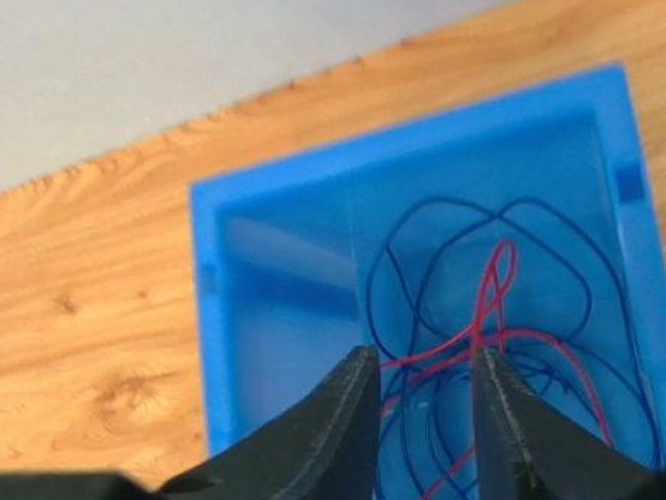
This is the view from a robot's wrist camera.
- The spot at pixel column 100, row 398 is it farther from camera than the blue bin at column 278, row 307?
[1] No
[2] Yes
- 2
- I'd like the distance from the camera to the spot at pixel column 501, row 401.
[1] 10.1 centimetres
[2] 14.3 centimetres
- 1
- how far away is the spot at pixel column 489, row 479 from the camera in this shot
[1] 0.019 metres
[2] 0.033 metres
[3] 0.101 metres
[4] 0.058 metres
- 3
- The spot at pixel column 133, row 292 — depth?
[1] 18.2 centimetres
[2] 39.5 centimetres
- 2
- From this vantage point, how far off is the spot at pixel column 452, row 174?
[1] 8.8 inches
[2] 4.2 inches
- 1
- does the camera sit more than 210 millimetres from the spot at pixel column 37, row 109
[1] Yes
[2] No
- 1
